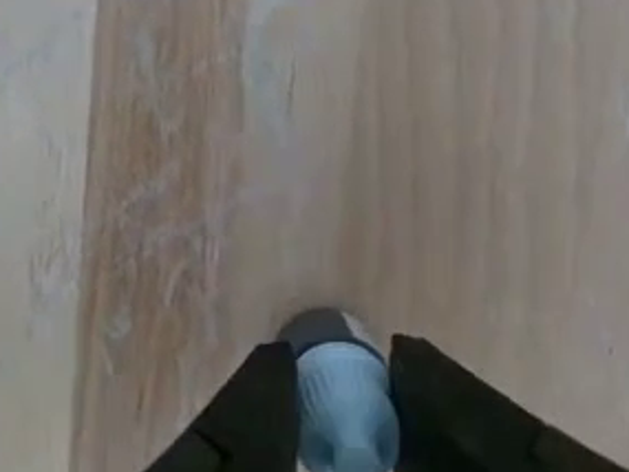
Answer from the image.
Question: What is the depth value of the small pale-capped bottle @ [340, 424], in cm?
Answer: Approximately 9.0 centimeters.

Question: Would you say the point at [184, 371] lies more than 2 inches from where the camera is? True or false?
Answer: true

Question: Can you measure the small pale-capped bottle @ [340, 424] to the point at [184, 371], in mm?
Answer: Roughly 53 millimeters in a straight line.

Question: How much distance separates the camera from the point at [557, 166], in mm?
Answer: Around 143 millimeters.

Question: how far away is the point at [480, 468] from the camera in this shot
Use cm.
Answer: Depth: 6.8 centimeters.

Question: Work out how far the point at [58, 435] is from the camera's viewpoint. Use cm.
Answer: Approximately 13.3 centimeters.

